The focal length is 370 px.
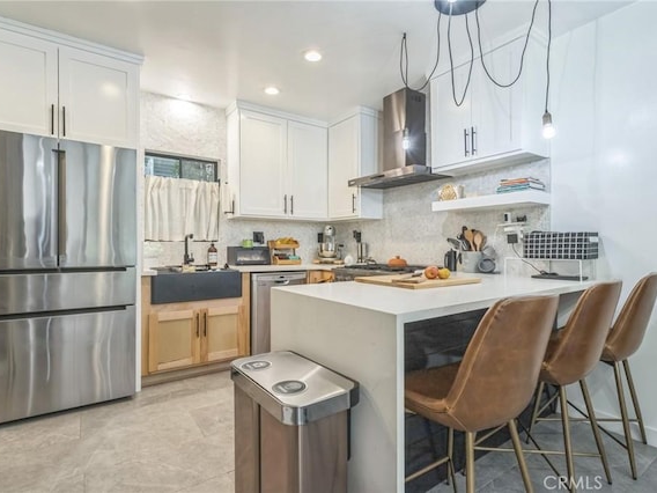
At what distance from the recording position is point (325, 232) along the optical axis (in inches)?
180

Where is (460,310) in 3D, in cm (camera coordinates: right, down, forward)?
(49, 24, 134)

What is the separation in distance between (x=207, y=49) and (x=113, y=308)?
2.02m

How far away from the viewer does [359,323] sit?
4.23 feet

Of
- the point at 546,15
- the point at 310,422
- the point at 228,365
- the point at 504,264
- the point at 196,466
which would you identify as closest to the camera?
the point at 310,422

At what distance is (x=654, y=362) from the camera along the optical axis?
208 cm

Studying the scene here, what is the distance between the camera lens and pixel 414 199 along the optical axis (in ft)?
12.1

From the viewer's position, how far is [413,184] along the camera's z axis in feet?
12.1

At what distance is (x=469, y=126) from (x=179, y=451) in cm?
288

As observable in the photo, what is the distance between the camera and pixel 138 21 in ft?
7.90

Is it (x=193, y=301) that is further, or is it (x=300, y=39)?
(x=193, y=301)

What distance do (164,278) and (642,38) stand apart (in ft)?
11.9

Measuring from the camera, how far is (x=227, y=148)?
4.00 m

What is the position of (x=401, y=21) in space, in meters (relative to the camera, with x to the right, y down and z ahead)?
(0.47, -1.45, 2.35)

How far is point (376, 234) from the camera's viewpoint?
4152 mm

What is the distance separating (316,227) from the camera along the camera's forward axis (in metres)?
4.64

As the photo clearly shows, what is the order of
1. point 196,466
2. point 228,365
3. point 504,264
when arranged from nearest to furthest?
point 196,466 → point 504,264 → point 228,365

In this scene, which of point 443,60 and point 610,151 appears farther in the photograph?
point 443,60

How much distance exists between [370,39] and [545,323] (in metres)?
2.24

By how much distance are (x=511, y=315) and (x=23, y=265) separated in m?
2.81

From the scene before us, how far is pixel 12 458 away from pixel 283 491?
1781 millimetres

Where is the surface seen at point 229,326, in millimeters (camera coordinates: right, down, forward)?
(-898, 731, 3370)

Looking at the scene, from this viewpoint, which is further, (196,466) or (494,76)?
(494,76)
